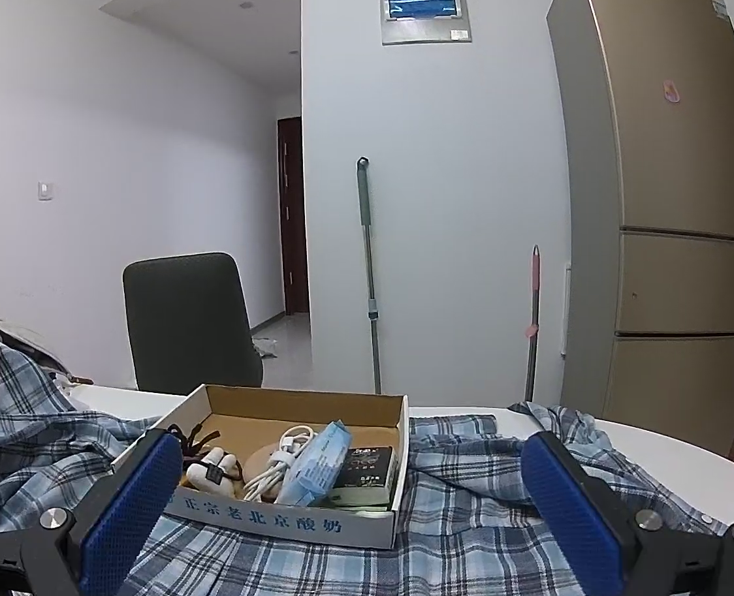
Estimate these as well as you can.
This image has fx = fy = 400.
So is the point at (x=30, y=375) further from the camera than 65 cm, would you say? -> No
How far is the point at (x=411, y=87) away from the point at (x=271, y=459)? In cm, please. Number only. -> 135.7
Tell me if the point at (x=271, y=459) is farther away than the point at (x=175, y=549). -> Yes
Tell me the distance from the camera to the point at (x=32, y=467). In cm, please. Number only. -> 26.8
